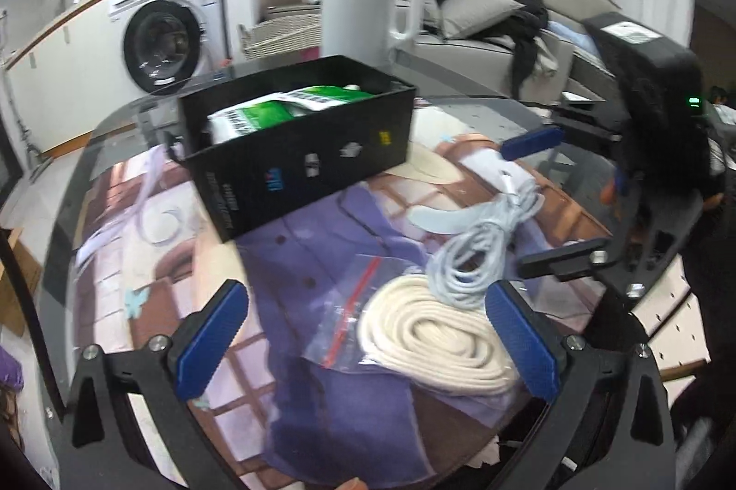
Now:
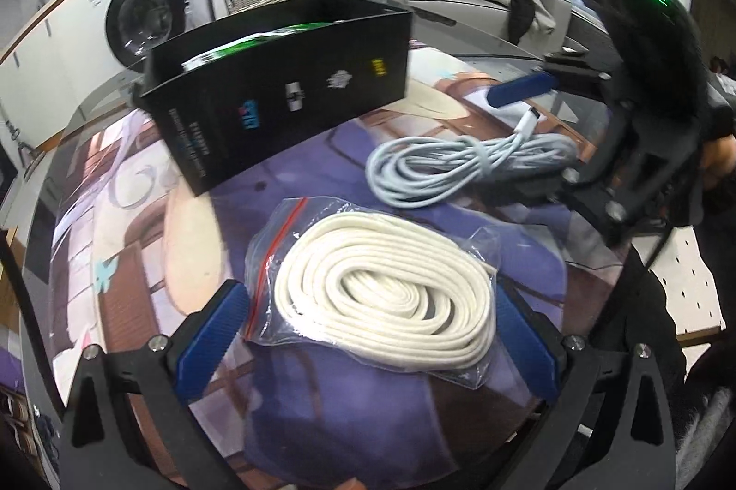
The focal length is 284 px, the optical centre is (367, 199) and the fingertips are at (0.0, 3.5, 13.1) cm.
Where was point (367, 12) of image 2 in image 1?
[378, 83]
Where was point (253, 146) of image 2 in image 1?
[274, 204]
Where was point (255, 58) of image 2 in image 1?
[282, 133]
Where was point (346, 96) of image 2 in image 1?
[355, 163]
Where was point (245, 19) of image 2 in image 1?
[266, 76]
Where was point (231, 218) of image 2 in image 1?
[256, 267]
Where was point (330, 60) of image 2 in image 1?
[344, 133]
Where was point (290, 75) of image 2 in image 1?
[310, 147]
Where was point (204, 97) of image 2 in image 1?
[236, 163]
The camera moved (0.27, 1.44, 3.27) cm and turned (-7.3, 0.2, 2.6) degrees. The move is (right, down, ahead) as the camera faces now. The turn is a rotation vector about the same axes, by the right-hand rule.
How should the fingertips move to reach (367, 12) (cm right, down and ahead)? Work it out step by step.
Match in image 1: (378, 83)
Lens distortion: too large to triangulate
Depth by eye: about 20.1 cm
Right of the camera: about 0.0 cm
Down from the camera: about -15.7 cm
From the fingertips = (right, down, depth) - fingertips = (0.0, -15.7, 20.1) - (0.0, 3.5, 13.1) = (0.0, -19.2, 7.0) cm
Between the fingers? no
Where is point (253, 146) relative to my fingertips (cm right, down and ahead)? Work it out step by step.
Match in image 1: (274, 204)
Lens distortion: too large to triangulate
Depth by eye: about 16.0 cm
Right of the camera: about -6.9 cm
Down from the camera: about -3.2 cm
From the fingertips = (right, down, depth) - fingertips = (-6.9, -3.2, 16.0) - (0.0, 3.5, 13.1) = (-6.9, -6.7, 2.9) cm
Between the fingers? no
